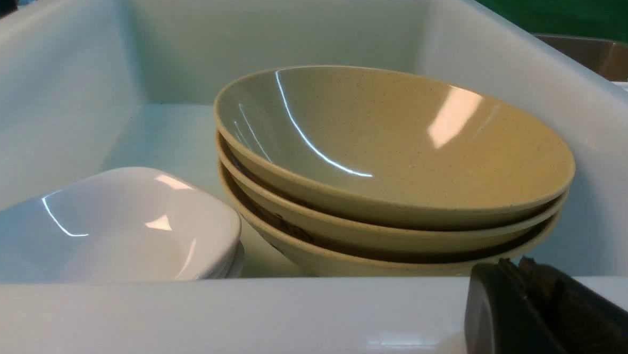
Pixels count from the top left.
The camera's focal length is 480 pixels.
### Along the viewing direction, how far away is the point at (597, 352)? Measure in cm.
Approx. 7.9 centimeters.

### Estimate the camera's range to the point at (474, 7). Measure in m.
Approx. 0.476 meters.

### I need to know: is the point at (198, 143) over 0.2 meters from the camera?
Yes.

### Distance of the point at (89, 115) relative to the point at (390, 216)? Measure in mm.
Approx. 346 millimeters.

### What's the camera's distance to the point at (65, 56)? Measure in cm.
Approx. 41.9 centimeters.

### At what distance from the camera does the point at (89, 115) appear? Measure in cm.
Approx. 46.6 centimeters.

